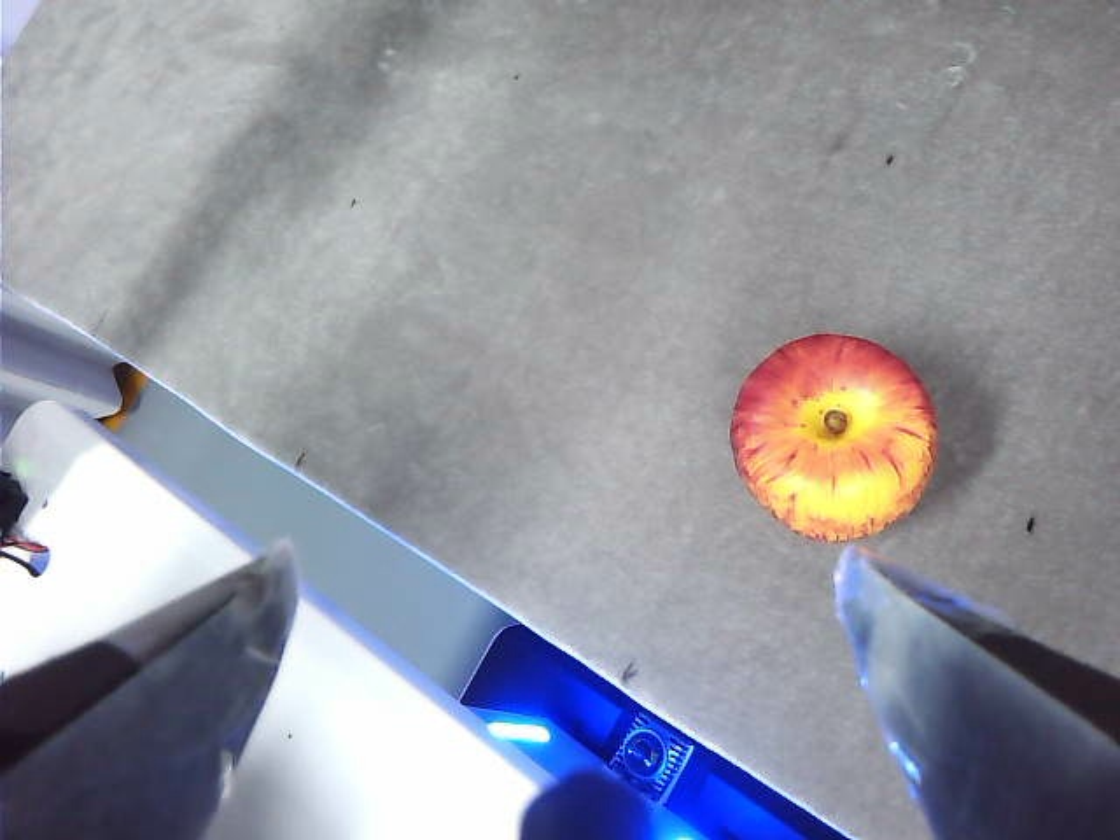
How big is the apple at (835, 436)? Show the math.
Actual size: about 6.9 cm
Edges: (777, 349), (892, 521)
Size in pixels = sqrt((892 - 777)^2 + (521 - 349)^2) = 207 px
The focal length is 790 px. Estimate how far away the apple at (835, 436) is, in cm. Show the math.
Distance = focal length * actual size / size in pixels = 790 * 6.9 / 207 = 26.3 cm
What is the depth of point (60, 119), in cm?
65.3
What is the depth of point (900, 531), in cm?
30.5
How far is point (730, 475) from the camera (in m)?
0.34
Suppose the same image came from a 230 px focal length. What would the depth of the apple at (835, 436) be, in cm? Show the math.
Distance = focal length * actual size / size in pixels = 230 * 6.9 / 207 = 7.7 cm
